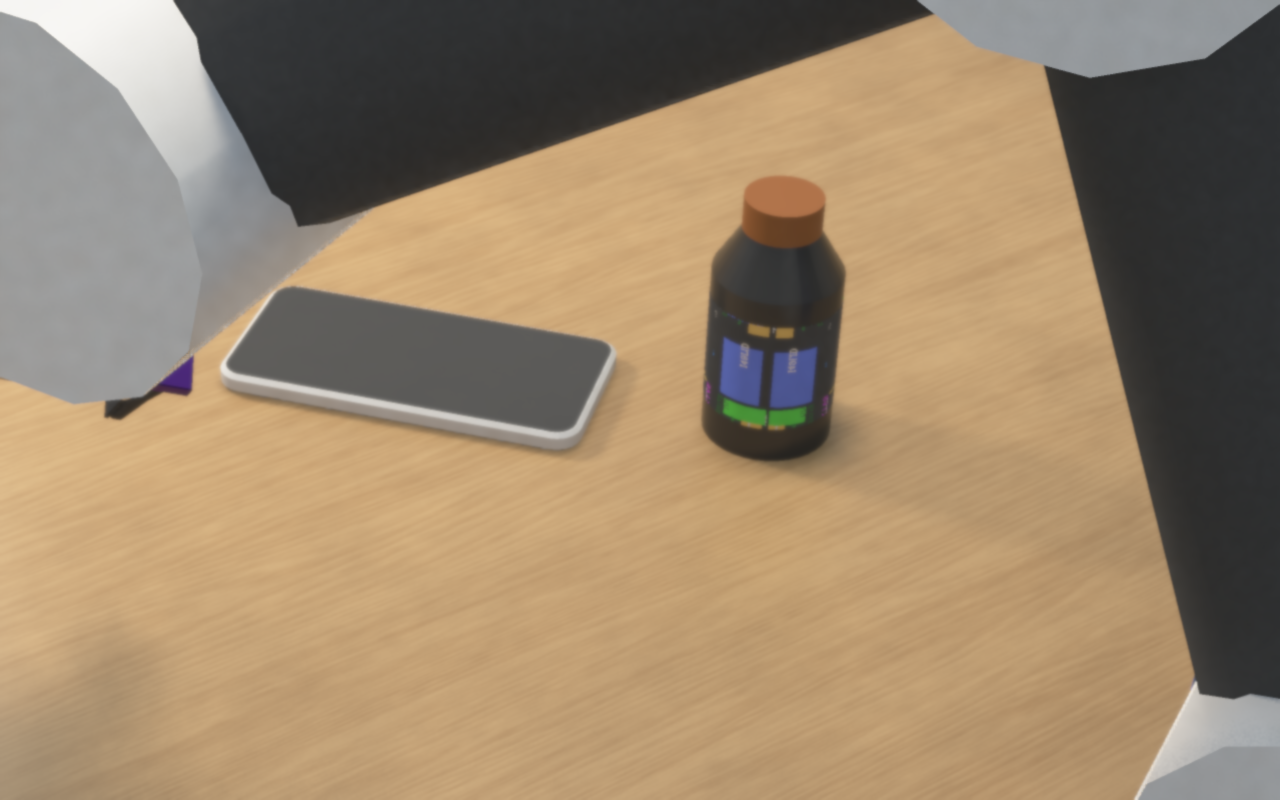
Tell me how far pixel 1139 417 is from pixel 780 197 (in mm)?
363

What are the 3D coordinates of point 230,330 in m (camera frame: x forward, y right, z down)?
(1.017, -0.165, -0.028)

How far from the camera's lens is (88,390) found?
62.3 cm

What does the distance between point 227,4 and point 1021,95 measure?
68.7 cm

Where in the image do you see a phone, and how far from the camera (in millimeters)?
[422,367], 986 millimeters

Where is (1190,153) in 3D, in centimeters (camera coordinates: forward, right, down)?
(51.6, 11.3, -5.0)

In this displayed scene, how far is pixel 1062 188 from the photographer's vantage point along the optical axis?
113.8 centimetres

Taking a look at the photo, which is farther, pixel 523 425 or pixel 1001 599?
pixel 523 425

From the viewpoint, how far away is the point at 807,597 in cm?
89.2

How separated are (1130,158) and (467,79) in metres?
0.15

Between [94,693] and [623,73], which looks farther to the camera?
[94,693]

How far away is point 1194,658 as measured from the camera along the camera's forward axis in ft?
1.97

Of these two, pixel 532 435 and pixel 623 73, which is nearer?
pixel 623 73

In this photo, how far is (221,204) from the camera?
587mm

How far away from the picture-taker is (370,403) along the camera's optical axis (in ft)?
3.17

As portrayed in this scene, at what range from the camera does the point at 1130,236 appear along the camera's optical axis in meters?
0.54

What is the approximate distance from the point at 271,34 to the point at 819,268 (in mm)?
378

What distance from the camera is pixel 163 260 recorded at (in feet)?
1.93
